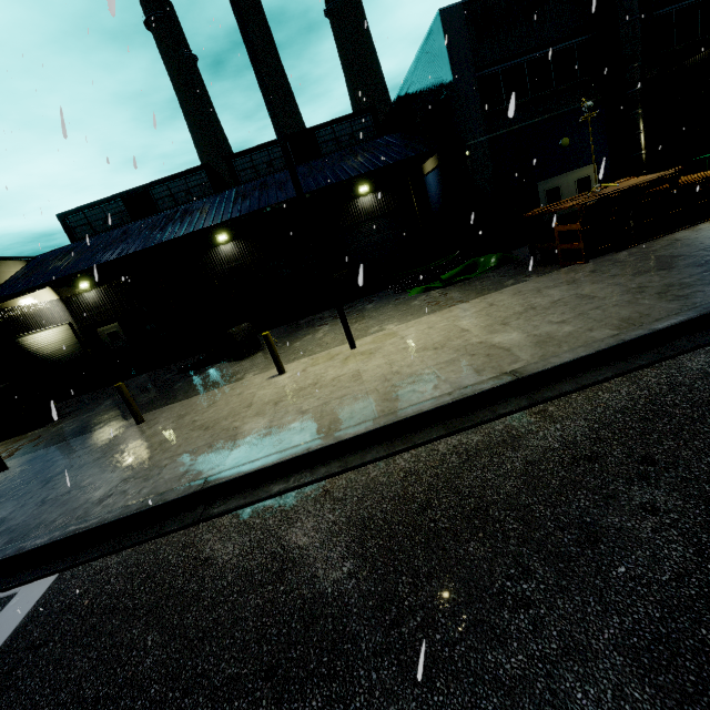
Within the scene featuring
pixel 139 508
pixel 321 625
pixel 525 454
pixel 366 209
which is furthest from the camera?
pixel 366 209

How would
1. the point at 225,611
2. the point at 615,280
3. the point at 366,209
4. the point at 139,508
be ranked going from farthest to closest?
the point at 366,209 > the point at 615,280 > the point at 139,508 > the point at 225,611

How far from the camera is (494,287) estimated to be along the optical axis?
11.5 metres

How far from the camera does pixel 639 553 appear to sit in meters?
2.76

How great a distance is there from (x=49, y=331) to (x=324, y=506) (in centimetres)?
2470

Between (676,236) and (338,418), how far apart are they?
10.7 m

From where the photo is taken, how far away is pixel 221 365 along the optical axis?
1402 cm

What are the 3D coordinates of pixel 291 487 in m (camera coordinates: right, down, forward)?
(-0.89, 1.85, 4.96)

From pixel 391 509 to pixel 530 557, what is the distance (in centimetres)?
149

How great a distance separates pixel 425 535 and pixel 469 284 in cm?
1116

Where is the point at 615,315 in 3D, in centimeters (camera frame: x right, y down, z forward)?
(460, -70, 628)

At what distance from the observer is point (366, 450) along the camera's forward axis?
518 cm

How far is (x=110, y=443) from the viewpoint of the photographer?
8.80 meters

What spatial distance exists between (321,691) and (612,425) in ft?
13.0

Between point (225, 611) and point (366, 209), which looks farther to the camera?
point (366, 209)

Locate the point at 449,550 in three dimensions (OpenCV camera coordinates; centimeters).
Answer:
(89, 183, 331)

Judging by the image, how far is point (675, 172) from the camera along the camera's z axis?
994 centimetres

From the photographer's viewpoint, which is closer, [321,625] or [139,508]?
[321,625]

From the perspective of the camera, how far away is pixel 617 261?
934 cm

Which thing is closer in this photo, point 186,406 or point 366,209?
point 186,406

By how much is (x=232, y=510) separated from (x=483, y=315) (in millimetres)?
6896

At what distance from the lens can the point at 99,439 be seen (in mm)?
9383

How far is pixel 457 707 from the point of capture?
2.26m
